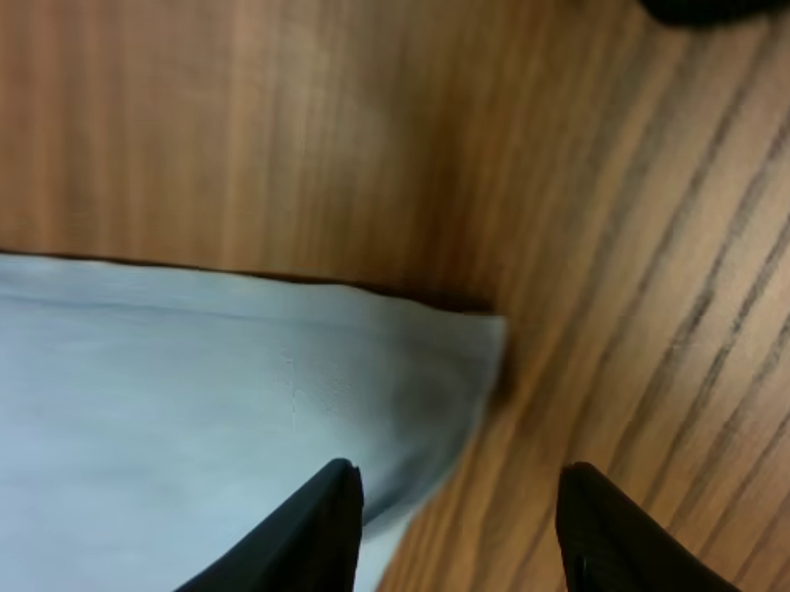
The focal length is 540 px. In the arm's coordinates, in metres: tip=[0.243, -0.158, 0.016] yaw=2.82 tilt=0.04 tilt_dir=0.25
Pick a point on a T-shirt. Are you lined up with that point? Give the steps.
T-shirt: pixel (183, 395)
Where the gripper would land: (461, 410)
Offset right in the picture ≈ -0.062 m
Offset up in the picture ≈ 0.002 m
Picture right, in the arm's axes = (cos(yaw), sin(yaw)) = (cos(2.82), sin(2.82)) = (-0.949, 0.316)
Picture up, in the arm's axes = (-sin(yaw), cos(yaw)) = (-0.316, -0.949)
Move = offset right * picture right + offset up * picture up = -0.062 * (-0.949, 0.316) + 0.002 * (-0.316, -0.949) = (0.058, -0.021) m
New position = tip + move = (0.243, -0.158) + (0.058, -0.021) = (0.301, -0.179) m
Distance to move = sqrt(0.058^2 + (-0.021)^2) = 0.062 m
Lined up (within 0.02 m)? 0.062 >= 0.02, so no
